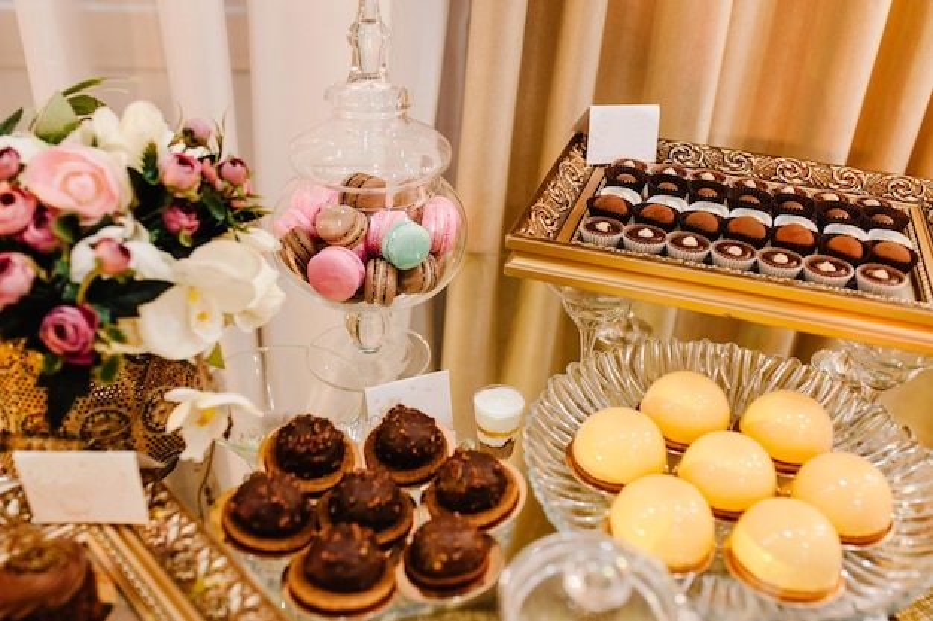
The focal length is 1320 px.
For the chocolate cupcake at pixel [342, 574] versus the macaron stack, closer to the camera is the chocolate cupcake.
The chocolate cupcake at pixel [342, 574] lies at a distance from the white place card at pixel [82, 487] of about 19 centimeters.
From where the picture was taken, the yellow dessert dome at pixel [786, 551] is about 81 centimeters away.
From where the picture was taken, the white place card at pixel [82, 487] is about 85 centimeters away.
